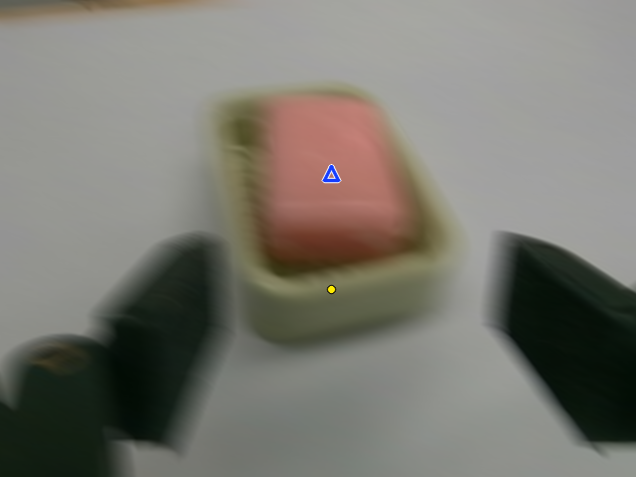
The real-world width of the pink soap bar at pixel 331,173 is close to five centimetres.
